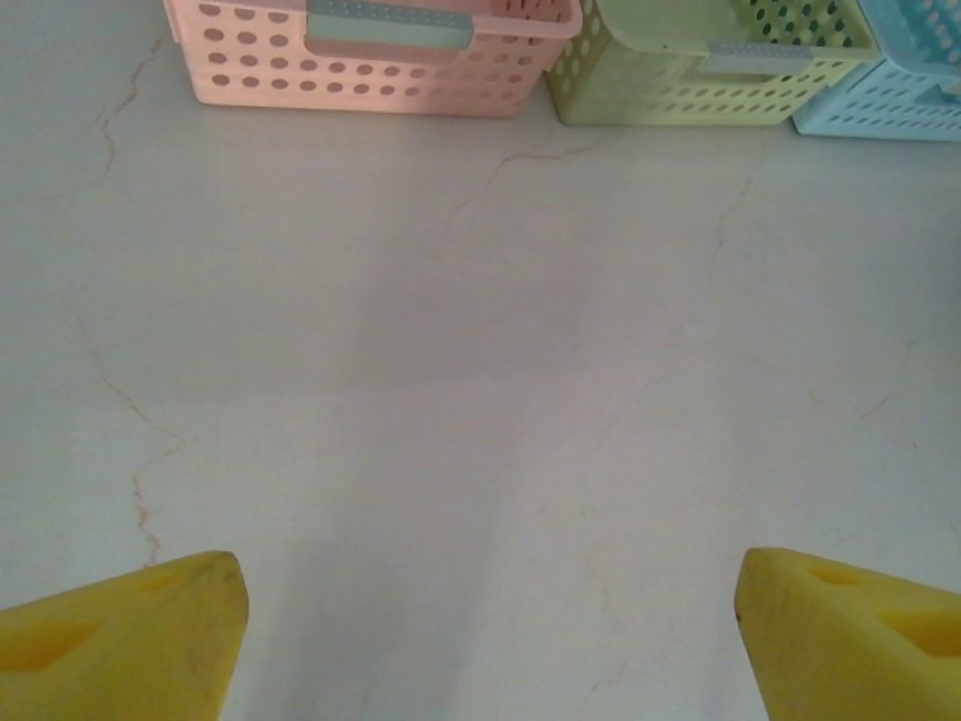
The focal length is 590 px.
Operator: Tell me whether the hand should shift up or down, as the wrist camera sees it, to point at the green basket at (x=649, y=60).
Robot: up
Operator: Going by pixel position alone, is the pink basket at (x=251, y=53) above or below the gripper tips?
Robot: above
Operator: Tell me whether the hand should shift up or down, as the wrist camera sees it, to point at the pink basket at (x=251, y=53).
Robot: up
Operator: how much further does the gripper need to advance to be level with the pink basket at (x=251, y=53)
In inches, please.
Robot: 10.0 inches
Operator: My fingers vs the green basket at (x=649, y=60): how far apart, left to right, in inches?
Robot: 3.6 inches to the right
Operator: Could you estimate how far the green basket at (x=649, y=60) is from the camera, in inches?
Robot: 13.2 inches
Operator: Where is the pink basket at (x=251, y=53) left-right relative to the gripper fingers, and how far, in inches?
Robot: 4.6 inches to the left
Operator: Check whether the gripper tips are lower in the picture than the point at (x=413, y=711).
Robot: no
